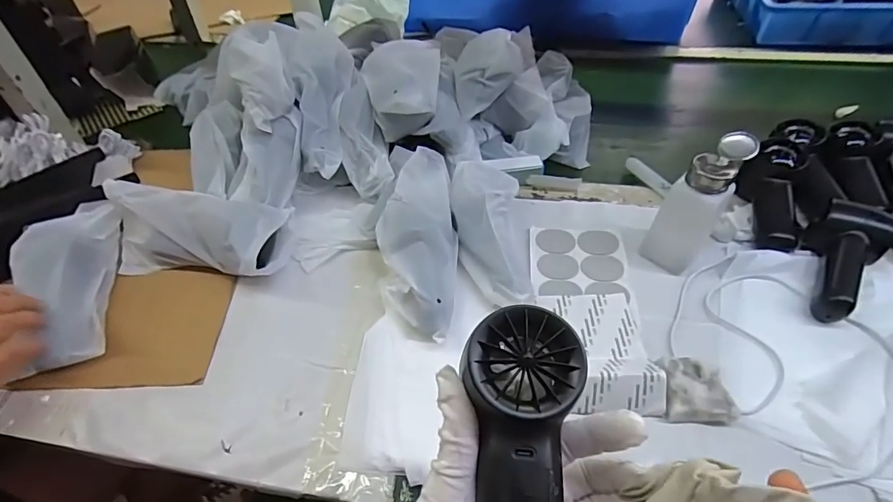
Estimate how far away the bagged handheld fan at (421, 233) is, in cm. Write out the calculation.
Opposite edges: (401, 148), (428, 339)
Actual size ≈ 21.2 cm
Size in pixels = √((428 − 401)² + (339 − 148)²) = 193 px
Focal length ≈ 460 px
Distance from the camera = focal length × actual size / size in pixels = 460 × 21.2 / 193 = 50.5 cm
